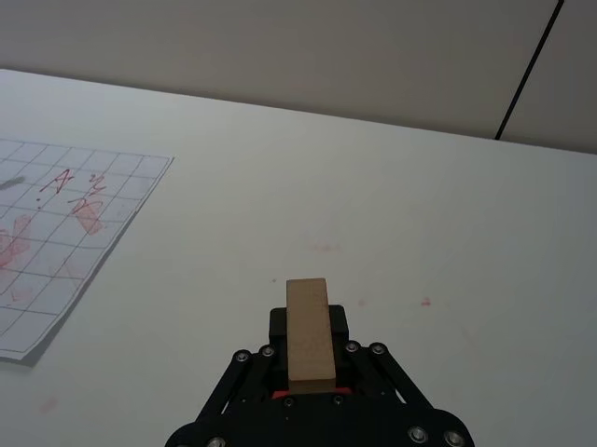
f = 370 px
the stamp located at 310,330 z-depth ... 15 centimetres
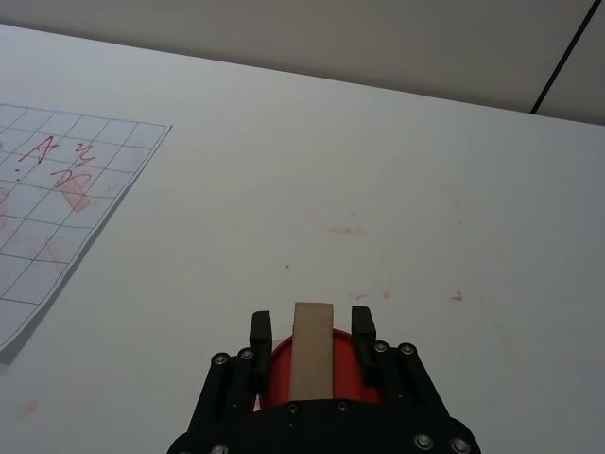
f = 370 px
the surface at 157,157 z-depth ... 31 centimetres
